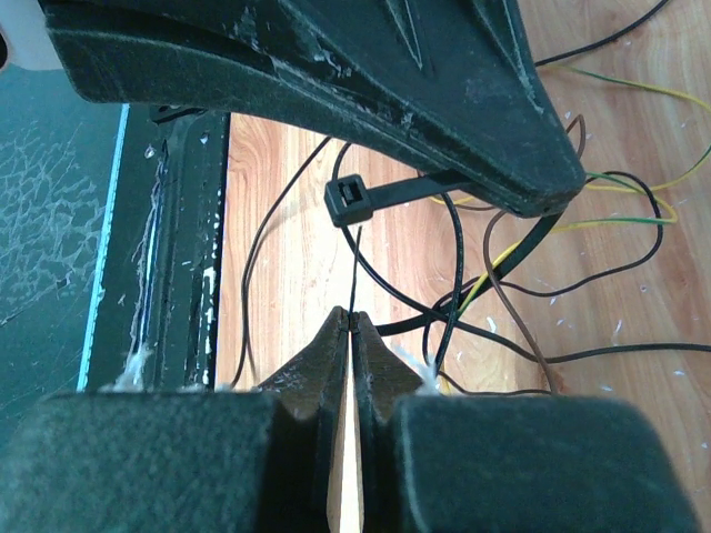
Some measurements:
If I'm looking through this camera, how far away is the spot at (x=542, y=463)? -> Maybe 3.0cm.
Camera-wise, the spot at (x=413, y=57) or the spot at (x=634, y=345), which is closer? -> Should be the spot at (x=413, y=57).
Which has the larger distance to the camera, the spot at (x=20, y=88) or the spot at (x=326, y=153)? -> The spot at (x=20, y=88) is farther.
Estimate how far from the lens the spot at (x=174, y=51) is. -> Around 9.6cm.
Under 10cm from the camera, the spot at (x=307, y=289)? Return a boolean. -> false
